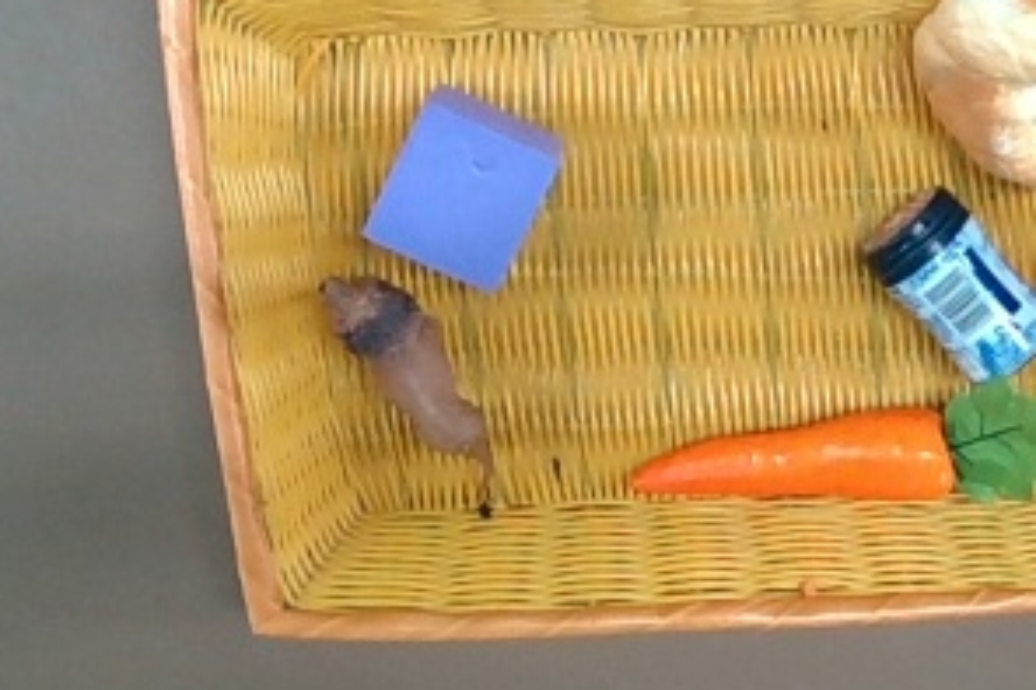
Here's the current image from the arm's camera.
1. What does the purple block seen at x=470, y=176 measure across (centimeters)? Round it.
6 cm
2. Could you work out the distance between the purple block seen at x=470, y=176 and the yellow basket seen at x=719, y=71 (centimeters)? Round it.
12 cm
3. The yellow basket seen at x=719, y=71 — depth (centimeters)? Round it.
59 cm
